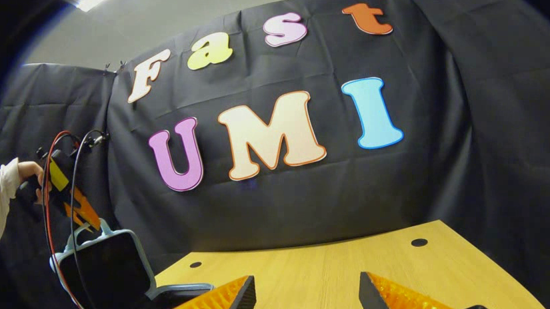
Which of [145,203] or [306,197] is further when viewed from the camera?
[145,203]

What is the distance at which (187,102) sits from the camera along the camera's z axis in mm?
928

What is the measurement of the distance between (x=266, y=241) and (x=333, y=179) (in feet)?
1.288

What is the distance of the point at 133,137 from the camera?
1.007 meters

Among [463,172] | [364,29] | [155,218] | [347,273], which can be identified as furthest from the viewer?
[155,218]

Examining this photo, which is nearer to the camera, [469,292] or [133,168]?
[469,292]

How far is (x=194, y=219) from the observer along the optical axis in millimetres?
888

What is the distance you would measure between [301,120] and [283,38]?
1.633 ft

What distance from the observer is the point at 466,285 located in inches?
9.23

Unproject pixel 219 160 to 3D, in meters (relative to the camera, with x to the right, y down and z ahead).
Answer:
(-0.225, 0.021, 0.855)

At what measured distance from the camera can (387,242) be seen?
594 mm

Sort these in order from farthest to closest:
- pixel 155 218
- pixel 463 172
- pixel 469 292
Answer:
pixel 155 218 → pixel 463 172 → pixel 469 292

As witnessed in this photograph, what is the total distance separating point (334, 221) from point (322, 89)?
58.0 cm

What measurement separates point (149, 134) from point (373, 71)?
1.077 m

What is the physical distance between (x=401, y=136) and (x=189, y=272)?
103.5 centimetres

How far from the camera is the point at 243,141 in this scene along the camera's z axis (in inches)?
33.06

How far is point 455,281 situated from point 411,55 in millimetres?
953

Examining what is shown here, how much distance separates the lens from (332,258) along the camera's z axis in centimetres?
59.7

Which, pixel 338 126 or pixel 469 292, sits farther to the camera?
pixel 338 126

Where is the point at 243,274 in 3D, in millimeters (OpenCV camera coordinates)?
(-125, 455, 627)

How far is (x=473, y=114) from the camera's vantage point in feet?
1.885

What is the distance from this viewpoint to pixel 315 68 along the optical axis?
83.0cm

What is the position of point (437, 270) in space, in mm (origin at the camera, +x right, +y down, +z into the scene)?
(395, 311, 339)
